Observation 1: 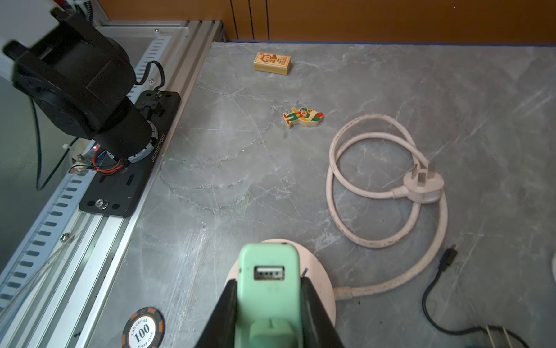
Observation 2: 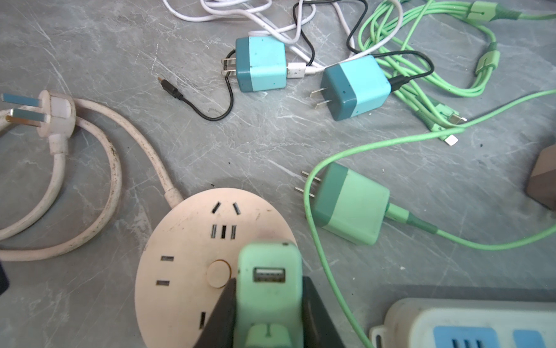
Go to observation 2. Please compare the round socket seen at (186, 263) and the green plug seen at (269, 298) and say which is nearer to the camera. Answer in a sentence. The closer one is the green plug.
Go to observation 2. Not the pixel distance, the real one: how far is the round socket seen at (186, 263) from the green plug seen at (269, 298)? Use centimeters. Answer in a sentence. It comes to 7.1 centimeters.
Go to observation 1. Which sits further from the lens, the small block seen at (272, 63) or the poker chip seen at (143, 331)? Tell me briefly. The small block, by depth.
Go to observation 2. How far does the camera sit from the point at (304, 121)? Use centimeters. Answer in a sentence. It's about 19.3 centimeters away.
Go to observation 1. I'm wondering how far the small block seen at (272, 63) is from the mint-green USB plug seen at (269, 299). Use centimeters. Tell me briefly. Just about 34.8 centimeters.
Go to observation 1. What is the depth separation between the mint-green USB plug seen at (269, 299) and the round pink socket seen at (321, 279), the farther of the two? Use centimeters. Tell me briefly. Roughly 11.0 centimeters farther from the camera.
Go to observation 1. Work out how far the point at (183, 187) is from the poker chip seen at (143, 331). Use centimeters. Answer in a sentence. It comes to 14.4 centimeters.
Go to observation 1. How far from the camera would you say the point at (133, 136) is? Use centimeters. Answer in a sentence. I'd say 25.4 centimeters.
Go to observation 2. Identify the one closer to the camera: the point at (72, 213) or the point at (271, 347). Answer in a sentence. The point at (271, 347) is in front.
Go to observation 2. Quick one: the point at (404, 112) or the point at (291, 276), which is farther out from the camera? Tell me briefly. Farther: the point at (404, 112)
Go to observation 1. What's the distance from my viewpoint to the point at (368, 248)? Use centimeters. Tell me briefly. 23.2 centimeters from the camera.
